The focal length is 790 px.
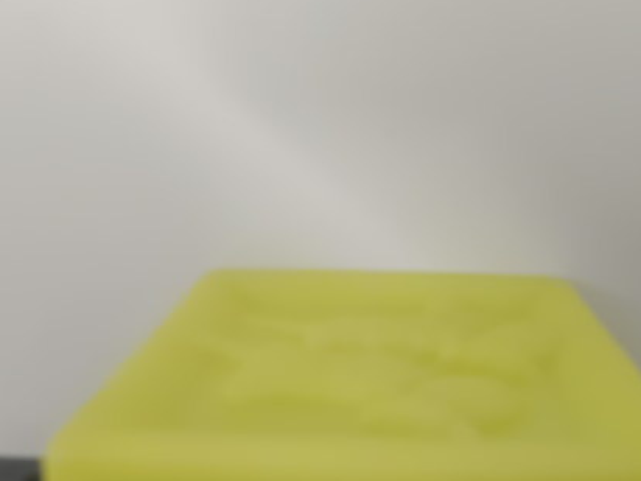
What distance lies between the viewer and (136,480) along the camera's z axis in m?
0.072

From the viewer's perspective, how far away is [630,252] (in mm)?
114

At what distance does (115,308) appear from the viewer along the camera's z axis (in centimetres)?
12.1

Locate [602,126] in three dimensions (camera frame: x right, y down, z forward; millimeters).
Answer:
(40, -16, 110)

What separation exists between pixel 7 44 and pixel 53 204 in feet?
0.074

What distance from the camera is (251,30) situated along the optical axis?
0.111 m

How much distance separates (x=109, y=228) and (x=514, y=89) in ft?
0.202

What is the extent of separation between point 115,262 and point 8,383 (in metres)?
0.026

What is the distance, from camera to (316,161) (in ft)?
0.374

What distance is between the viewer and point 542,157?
112 millimetres

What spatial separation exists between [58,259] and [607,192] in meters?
0.081

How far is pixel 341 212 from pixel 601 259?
0.039 meters

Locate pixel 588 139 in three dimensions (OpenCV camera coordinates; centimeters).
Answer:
(3.8, -1.4, 11.1)

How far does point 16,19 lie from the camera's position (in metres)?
0.112

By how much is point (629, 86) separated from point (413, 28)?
1.23 inches

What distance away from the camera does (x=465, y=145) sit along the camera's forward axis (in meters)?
0.112

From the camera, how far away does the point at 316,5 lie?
0.358 ft

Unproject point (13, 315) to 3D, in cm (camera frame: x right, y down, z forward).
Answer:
(-4.6, 1.1, 12.2)
